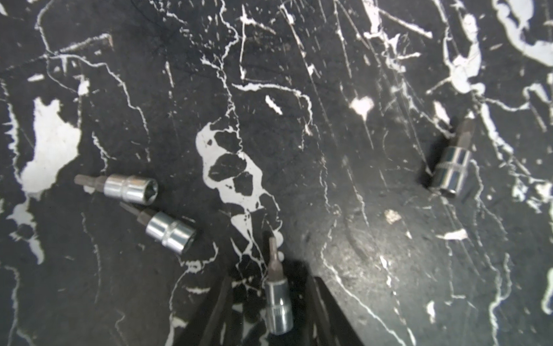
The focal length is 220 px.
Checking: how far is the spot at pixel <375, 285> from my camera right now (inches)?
I'd estimate 4.1 in.
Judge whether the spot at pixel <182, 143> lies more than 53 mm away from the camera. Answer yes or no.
Yes.
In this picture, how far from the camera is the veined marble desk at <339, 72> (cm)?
Maybe 10.7 cm.
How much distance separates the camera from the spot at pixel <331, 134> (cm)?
10.5 cm from the camera.
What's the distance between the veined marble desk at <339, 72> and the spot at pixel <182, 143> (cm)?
I'd say 8.2 cm.
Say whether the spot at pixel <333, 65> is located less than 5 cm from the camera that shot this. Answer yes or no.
No.
